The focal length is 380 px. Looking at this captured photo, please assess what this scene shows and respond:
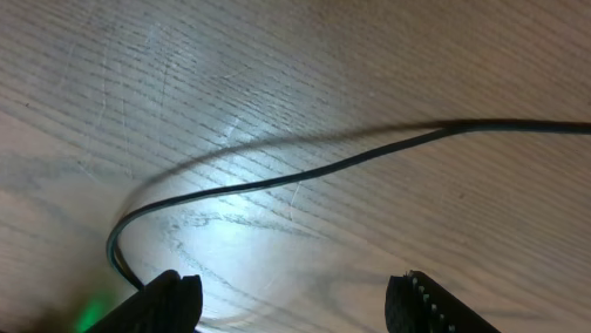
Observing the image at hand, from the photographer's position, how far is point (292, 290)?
0.891 ft

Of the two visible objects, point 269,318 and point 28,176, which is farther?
point 269,318

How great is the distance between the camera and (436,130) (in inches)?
8.15

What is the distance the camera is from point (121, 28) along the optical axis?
0.580 ft

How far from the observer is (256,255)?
0.831ft

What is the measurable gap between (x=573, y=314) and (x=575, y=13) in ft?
0.763

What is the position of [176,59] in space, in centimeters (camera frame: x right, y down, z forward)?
(-5.8, -5.2, 18.5)

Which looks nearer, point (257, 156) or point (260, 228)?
point (257, 156)

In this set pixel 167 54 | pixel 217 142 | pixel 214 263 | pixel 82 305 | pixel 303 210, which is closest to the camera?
pixel 167 54

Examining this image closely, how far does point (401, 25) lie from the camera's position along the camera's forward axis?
0.583 feet

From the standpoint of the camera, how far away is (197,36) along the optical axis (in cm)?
17.9

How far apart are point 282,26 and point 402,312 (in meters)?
0.136

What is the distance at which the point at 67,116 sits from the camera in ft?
0.655

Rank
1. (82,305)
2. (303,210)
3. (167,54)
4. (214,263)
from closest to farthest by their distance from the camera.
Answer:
(167,54) → (303,210) → (214,263) → (82,305)

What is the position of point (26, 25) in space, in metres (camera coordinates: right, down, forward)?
(-0.126, -0.066, 0.175)

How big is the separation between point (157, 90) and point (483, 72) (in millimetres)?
165

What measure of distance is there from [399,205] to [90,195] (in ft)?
0.611

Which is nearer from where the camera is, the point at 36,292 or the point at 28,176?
the point at 28,176

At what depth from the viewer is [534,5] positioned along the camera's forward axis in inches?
6.82

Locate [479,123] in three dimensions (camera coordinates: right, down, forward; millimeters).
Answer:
(99, -23, 205)

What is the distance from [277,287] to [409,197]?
113 mm

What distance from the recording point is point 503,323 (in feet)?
0.965

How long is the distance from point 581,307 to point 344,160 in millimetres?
228
